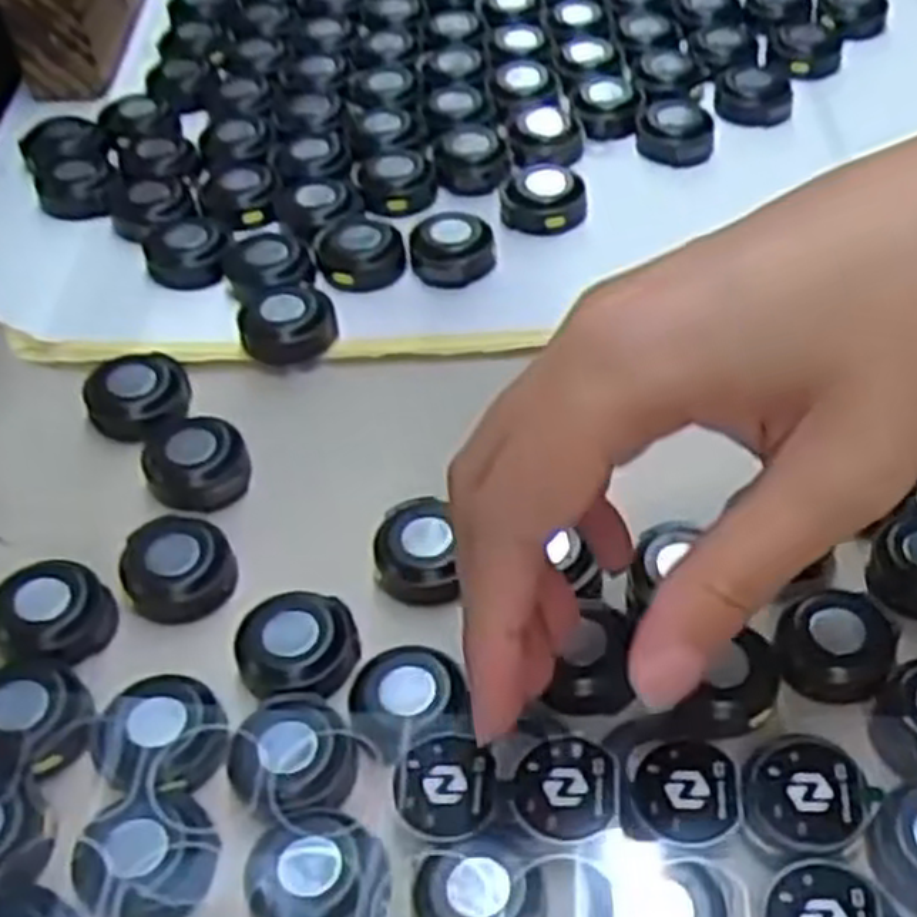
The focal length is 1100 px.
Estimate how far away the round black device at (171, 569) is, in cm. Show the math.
Endpoints: (119, 569), (238, 569)
Physical size ≈ 3.2 cm
Apparent size = 238 - 119 = 119 px
Distance from the camera = focal length · physical size / apparent size = 1100 · 3.2 / 119 = 29.6 cm
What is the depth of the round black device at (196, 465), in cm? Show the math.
Endpoints: (141, 464), (251, 464)
Physical size ≈ 3.2 cm
Apparent size = 251 - 141 = 110 px
Distance from the camera = focal length · physical size / apparent size = 1100 · 3.2 / 110 = 32.0 cm
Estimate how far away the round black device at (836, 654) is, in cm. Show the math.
Endpoints: (774, 643), (897, 643)
Physical size ≈ 3.1 cm
Apparent size = 897 - 774 = 123 px
Distance from the camera = focal length · physical size / apparent size = 1100 · 3.1 / 123 = 27.7 cm
